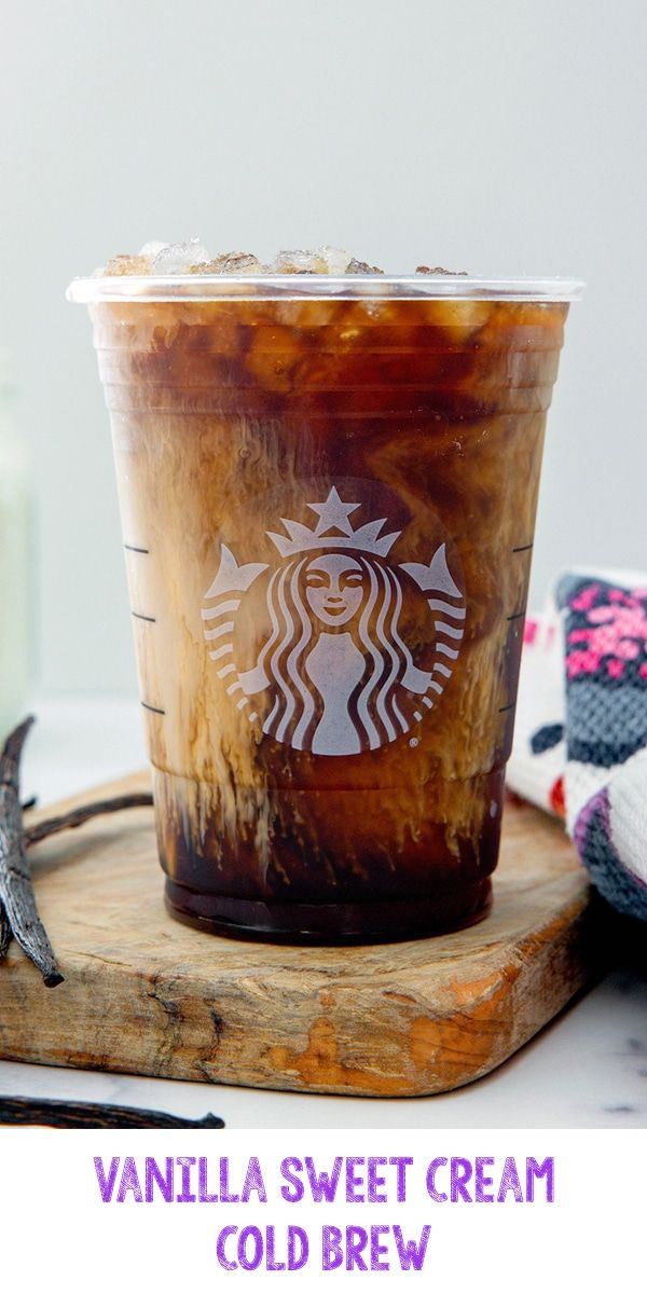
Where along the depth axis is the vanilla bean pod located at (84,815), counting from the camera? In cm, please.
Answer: 53.3 cm.
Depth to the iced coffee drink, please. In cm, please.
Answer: 43.9 cm.
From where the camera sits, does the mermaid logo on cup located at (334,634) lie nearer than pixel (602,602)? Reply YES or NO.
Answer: YES.
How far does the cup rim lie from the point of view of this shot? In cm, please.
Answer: 42.7 cm.
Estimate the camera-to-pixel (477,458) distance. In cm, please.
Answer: 44.4 cm.
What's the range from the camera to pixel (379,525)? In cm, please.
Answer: 43.9 cm.
